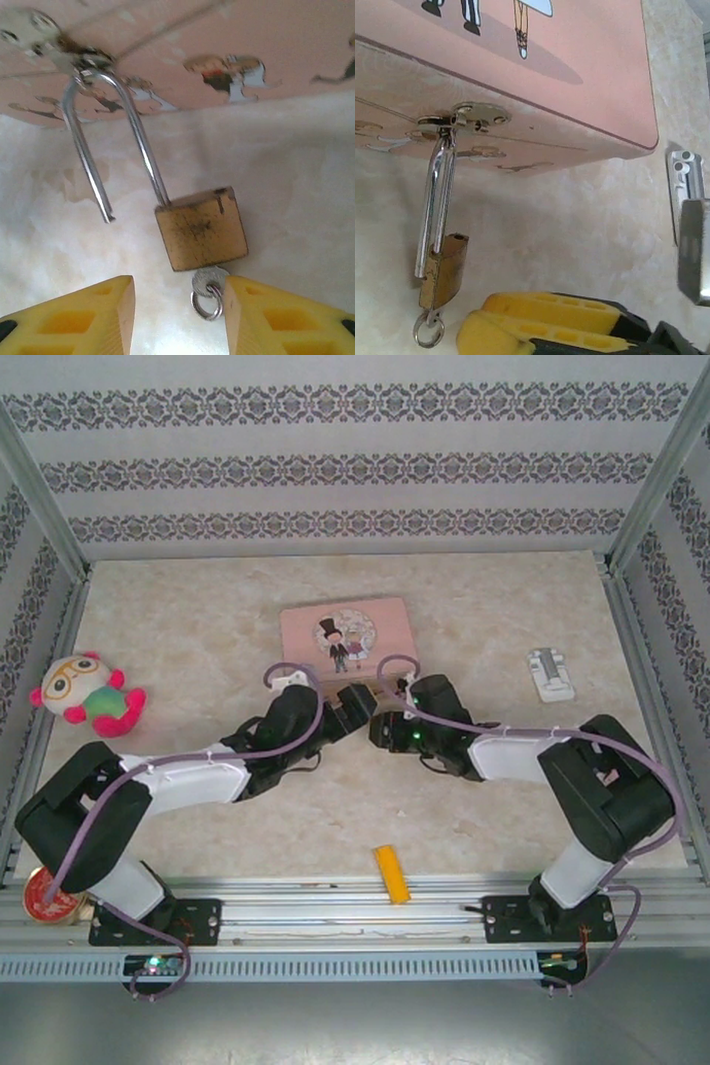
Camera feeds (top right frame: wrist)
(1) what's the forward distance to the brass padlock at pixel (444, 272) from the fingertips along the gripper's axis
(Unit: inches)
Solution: Approx. 2.9 in
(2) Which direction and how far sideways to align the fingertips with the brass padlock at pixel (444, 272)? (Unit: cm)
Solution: Left: 3.8 cm
